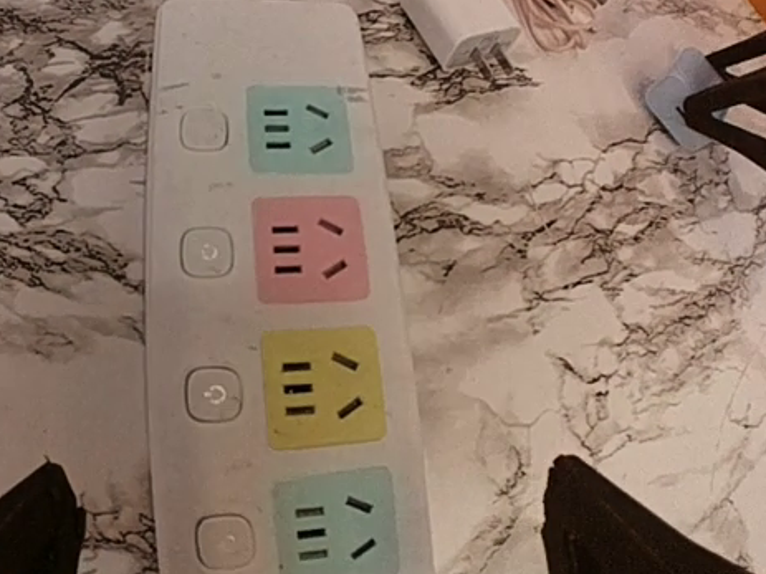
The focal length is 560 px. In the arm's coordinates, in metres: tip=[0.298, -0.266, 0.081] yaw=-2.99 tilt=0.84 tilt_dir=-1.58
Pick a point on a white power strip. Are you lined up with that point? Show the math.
White power strip: pixel (288, 488)
Spot straight below the gripper: (278, 478)
Gap right in the image ≈ 0.003 m
Gap up in the image ≈ -0.002 m
Image right, in the arm's axes = (cos(yaw), sin(yaw)) = (cos(-2.99), sin(-2.99)) = (-0.989, -0.151)
Image up, in the arm's axes = (-sin(yaw), cos(yaw)) = (0.151, -0.989)
Move = gap right × image right + gap up × image up = 0.003 × (-0.989, -0.151) + (-0.002) × (0.151, -0.989) = (-0.003, 0.002) m
New position = tip + move = (0.298, -0.266) + (-0.003, 0.002) = (0.295, -0.264) m
Length of the move = √((-0.003)² + 0.002²) = 0.004 m
Lined up (within 0.02 m)? 0.004 < 0.02, so yes
